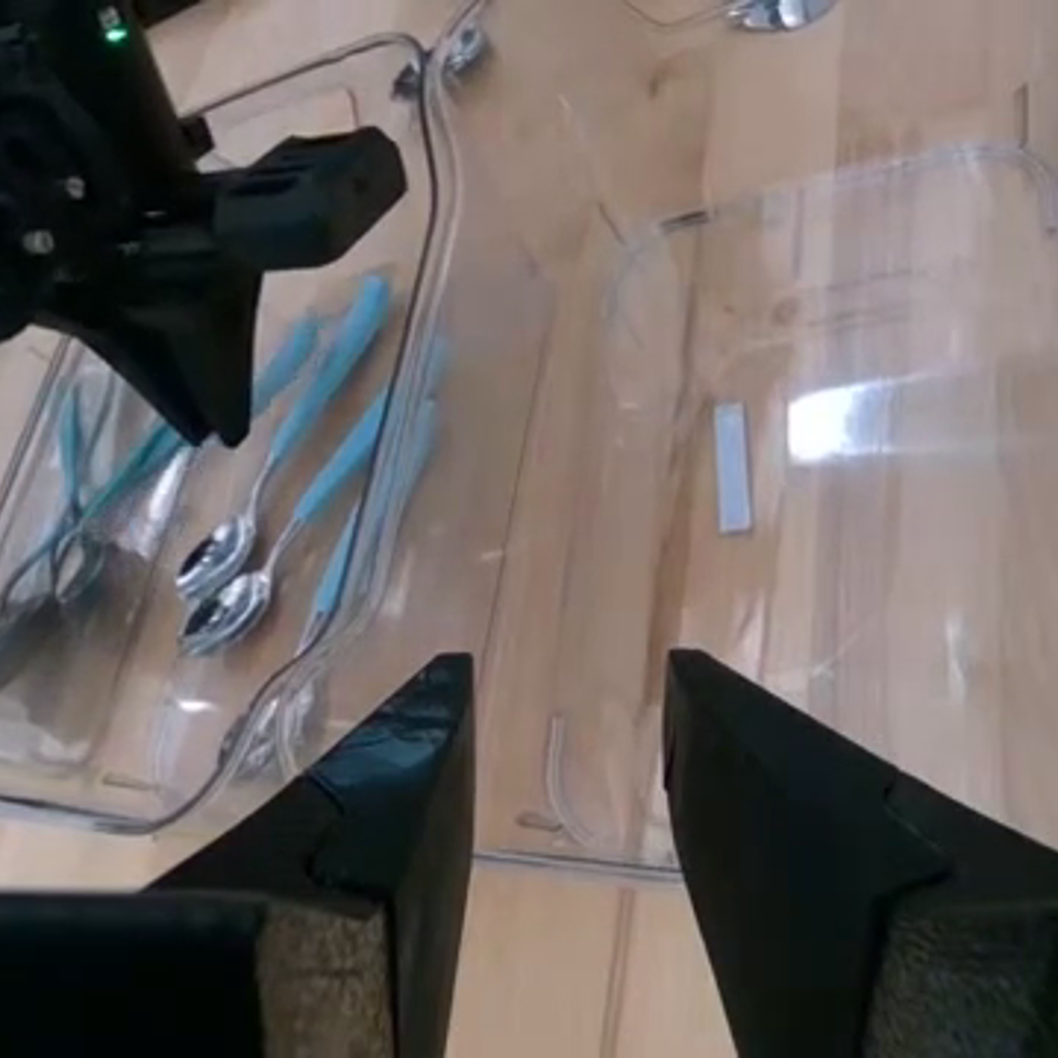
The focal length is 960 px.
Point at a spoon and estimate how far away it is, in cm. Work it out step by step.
Position in the image: (227, 615)
Opposite edges: (192, 655), (377, 438)
Apparent size = sqrt((377 - 192)^2 + (655 - 438)^2) = 285 px
Physical size ≈ 11.5 cm
Depth = focal length * physical size / apparent size = 960 * 11.5 / 285 = 38.7 cm
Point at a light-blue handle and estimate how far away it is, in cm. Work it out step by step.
Position in the image: (362, 321)
Opposite edges: (284, 461), (386, 279)
Apparent size = sqrt((386 - 284)^2 + (461 - 279)^2) = 209 px
Physical size ≈ 9.1 cm
Depth = focal length * physical size / apparent size = 960 * 9.1 / 209 = 41.8 cm
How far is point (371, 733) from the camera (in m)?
0.08
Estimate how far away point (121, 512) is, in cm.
45.9
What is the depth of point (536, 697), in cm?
30.5
